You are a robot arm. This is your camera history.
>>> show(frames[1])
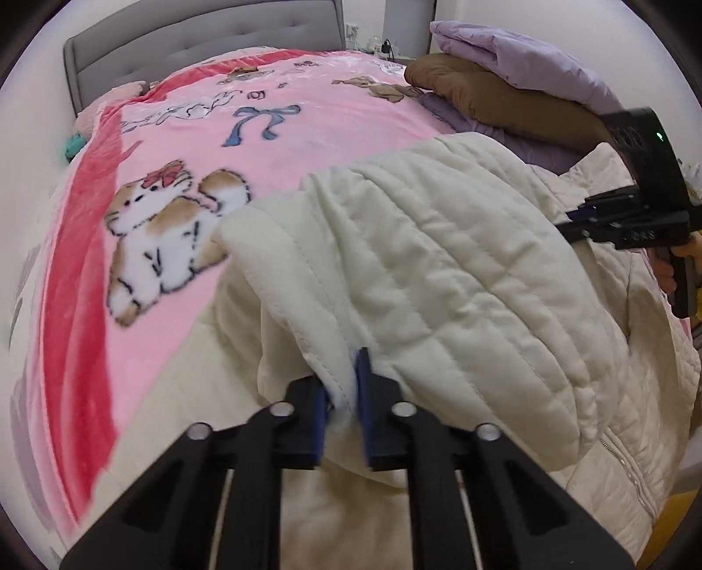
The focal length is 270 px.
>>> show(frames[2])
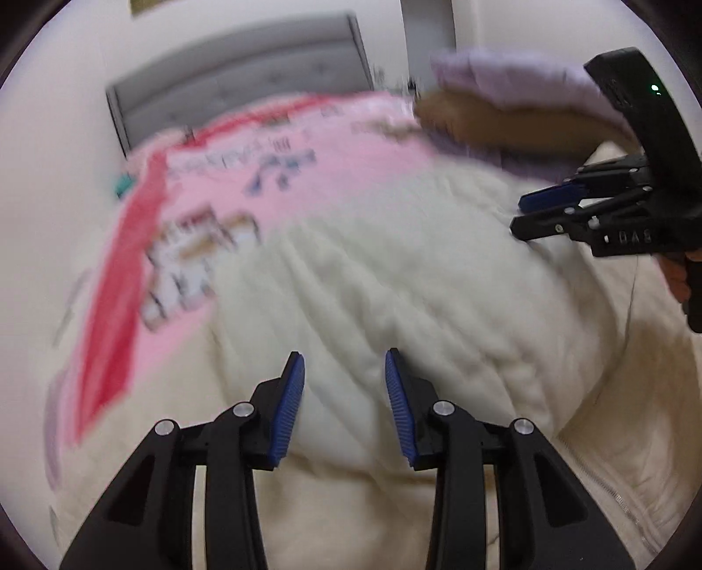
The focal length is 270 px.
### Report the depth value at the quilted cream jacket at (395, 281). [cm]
~15.4 cm

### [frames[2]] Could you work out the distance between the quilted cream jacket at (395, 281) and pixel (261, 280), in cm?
~8.8 cm

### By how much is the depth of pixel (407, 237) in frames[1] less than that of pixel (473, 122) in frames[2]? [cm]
20.9 cm

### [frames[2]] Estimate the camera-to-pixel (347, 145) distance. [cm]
~52.9 cm

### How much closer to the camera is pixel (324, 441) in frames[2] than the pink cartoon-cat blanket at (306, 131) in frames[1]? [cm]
22.0 cm

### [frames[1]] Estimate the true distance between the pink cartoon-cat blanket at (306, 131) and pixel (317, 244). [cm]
~31.4 cm

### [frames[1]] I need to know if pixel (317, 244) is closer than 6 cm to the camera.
no

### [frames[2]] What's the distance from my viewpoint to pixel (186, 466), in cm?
~5.7 cm

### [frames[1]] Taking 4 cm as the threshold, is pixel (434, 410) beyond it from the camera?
yes

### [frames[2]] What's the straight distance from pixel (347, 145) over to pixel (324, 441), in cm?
~57.3 cm

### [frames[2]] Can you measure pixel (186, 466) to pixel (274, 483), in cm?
~8.0 cm

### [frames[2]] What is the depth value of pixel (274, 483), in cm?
~11.7 cm

